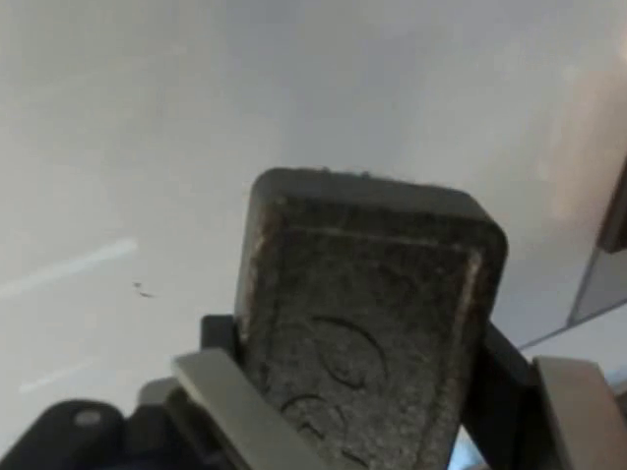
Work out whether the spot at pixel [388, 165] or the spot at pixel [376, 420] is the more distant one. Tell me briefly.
The spot at pixel [388, 165].
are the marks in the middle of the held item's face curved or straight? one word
Curved
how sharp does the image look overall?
It's a bit soft and blurry, with little fine detail.
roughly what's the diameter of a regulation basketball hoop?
about 18 inches (46 cm)
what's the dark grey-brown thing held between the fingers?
a rectangular block with rounded corners
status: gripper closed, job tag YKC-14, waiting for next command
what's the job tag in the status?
YKC-14
